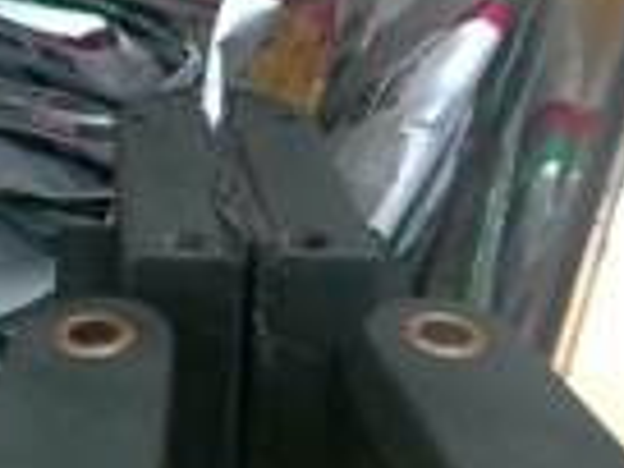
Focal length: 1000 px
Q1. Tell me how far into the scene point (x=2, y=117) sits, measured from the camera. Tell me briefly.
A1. Estimated at 0.120m.

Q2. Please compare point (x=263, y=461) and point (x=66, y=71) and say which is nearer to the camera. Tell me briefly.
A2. Should be point (x=263, y=461).

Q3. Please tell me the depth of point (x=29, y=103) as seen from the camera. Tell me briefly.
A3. Roughly 0.121m from the viewpoint.

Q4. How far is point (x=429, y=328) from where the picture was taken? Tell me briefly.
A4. Approximately 0.073m.

